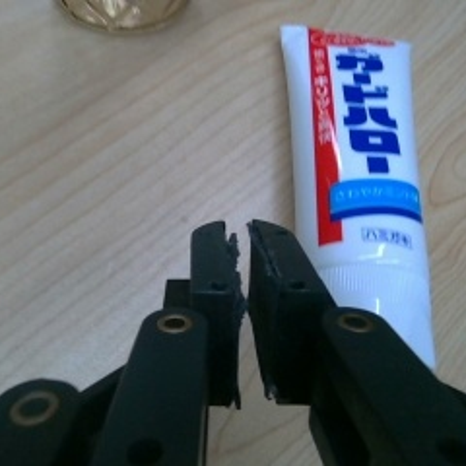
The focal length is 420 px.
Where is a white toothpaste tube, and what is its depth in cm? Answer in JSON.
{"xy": [362, 233], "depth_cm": 12.4}
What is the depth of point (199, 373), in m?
0.060
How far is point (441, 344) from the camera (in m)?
0.150
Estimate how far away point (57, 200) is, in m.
0.162
